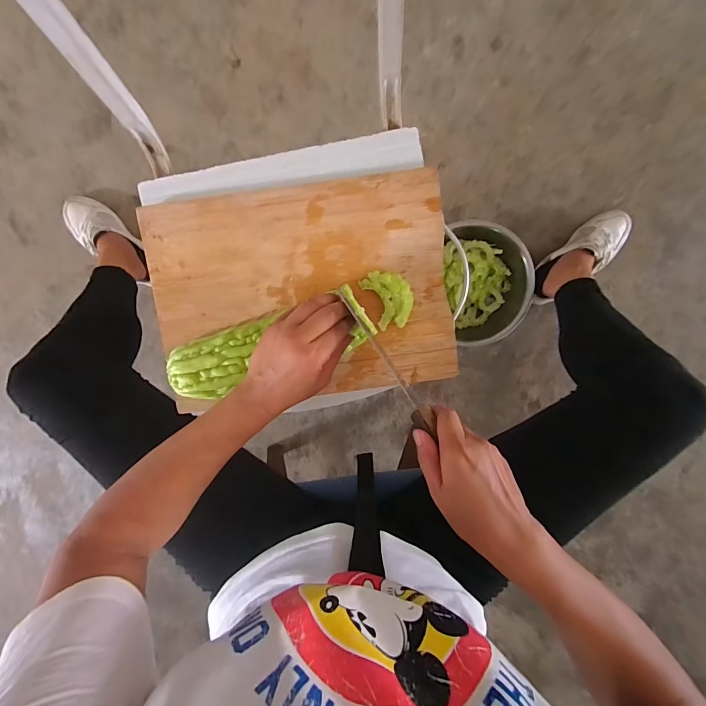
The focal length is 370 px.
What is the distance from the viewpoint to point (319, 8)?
74.6 cm

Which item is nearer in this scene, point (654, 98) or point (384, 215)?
point (384, 215)

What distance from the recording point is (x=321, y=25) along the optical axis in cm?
75.0

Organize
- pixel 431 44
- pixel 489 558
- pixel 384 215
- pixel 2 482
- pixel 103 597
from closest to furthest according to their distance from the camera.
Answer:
pixel 103 597 < pixel 489 558 < pixel 384 215 < pixel 431 44 < pixel 2 482

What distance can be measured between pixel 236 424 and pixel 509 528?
0.26 meters

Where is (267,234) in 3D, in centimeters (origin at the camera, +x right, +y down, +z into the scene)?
(-9.7, -13.6, 42.7)

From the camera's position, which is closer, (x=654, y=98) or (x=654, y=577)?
(x=654, y=98)

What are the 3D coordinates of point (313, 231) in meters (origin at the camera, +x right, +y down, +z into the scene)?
(-0.045, -0.138, 0.425)

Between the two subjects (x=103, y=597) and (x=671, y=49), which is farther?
(x=671, y=49)

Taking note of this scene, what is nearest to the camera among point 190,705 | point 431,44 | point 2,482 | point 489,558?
point 190,705

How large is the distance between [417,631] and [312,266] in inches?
13.81

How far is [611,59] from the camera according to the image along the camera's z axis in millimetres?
765

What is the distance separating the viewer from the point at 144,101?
75.4 cm

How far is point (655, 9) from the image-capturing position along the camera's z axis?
0.75 meters

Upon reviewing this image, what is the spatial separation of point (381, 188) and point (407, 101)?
0.46 meters

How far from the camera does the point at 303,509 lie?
511 mm

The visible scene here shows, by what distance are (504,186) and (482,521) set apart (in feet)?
2.31

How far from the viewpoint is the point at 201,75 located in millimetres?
752

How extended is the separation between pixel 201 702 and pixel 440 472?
0.22 meters

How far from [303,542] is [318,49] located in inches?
35.20

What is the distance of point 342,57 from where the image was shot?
75.9 cm

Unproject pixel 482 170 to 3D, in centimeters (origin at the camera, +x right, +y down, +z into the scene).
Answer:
(26.6, -37.6, 77.1)

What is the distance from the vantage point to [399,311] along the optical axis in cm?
42.6
